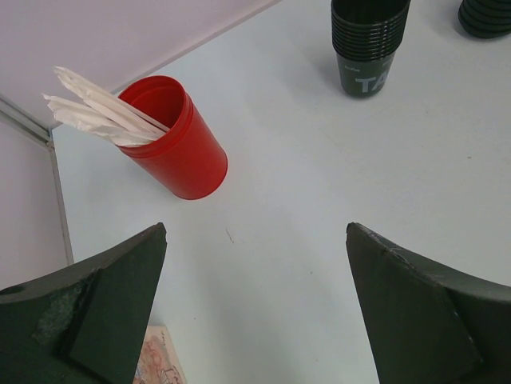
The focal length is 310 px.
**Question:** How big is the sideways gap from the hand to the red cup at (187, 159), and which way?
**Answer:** 8.7 cm left, more or less.

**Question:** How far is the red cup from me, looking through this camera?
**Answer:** I'd say 39.2 cm.

